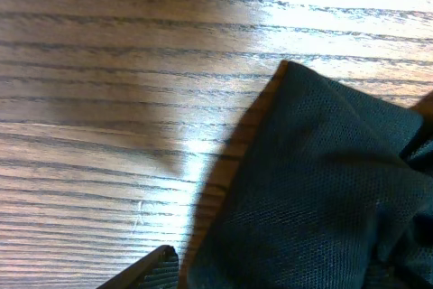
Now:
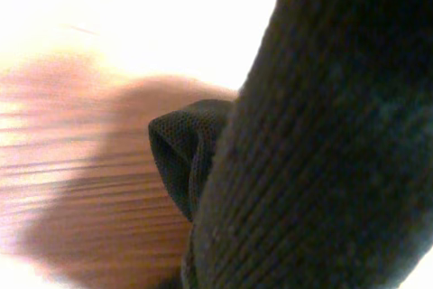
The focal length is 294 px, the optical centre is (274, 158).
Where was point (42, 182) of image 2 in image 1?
out of view
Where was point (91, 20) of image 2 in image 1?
out of view
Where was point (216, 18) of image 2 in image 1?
out of view
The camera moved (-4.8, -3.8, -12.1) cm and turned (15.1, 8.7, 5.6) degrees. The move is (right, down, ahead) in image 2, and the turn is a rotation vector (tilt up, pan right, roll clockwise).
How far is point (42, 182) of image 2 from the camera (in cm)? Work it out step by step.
Match in image 1: out of view, so can't triangulate
Depth ~ 15.7 cm
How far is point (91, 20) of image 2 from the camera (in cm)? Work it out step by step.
Match in image 1: out of view, so can't triangulate
Depth ~ 14.7 cm
